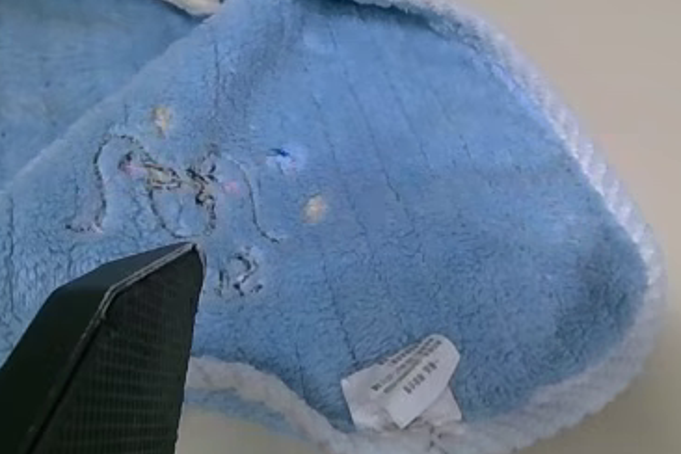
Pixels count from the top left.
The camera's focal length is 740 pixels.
- distance camera the small white tag @ <397, 391>
No need to be exact.
- approximately 150 millimeters
- In the real world, how wide is the small white tag @ <397, 391>? No need to be exact.
- approximately 22 millimeters
